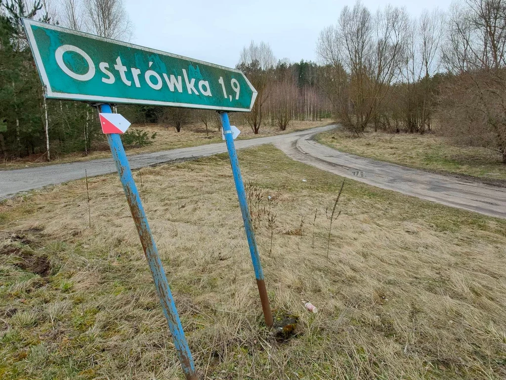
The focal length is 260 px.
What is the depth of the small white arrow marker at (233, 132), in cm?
188.6
